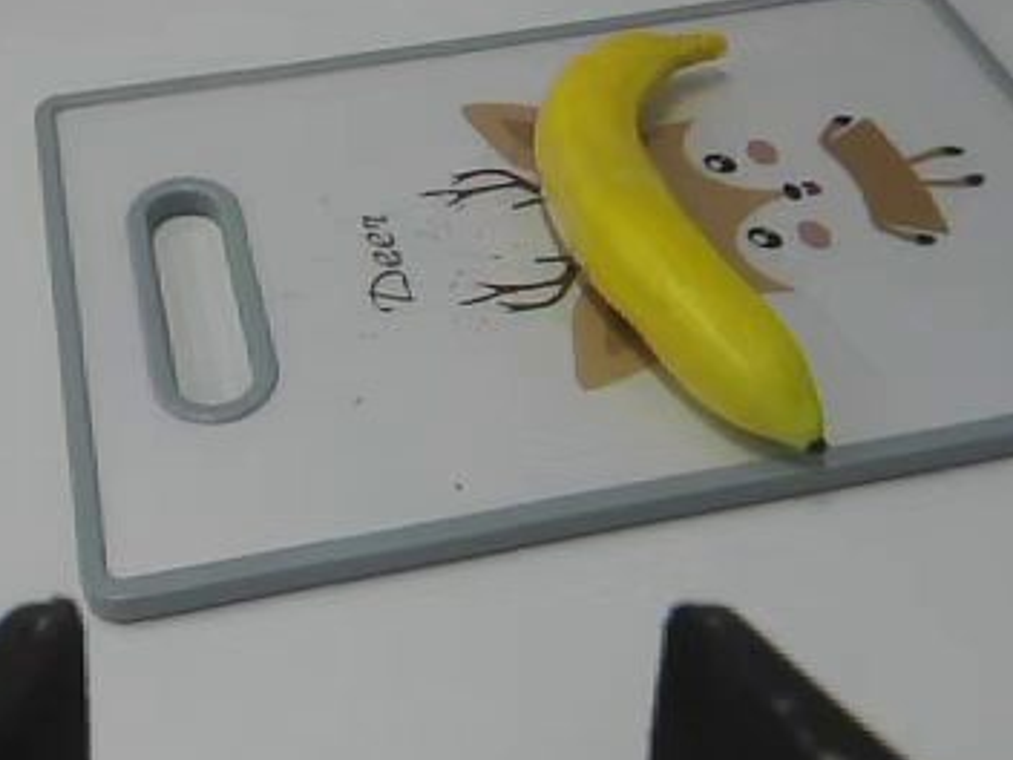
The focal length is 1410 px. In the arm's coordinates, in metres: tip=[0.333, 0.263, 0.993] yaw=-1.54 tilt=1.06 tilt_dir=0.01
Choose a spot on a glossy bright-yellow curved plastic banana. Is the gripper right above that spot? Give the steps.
Glossy bright-yellow curved plastic banana: pixel (663, 228)
Spot straight below the gripper: below the picture
Offset right in the picture ≈ 0.103 m
Offset up in the picture ≈ 0.258 m
Picture right, in the arm's axes = (cos(yaw), sin(yaw)) = (cos(-1.54), sin(-1.54)) = (0.031, -1.000)
Picture up, in the arm's axes = (-sin(yaw), cos(yaw)) = (1.000, 0.031)
Move = offset right × picture right + offset up × picture up = 0.103 × (0.031, -1.000) + 0.258 × (1.000, 0.031) = (0.261, -0.095) m
New position = tip + move = (0.333, 0.263) + (0.261, -0.095) = (0.594, 0.168) m
Distance to move = √(0.261² + (-0.095)²) = 0.278 m
Lined up (within 0.02 m)? 0.278 ≥ 0.02, so no
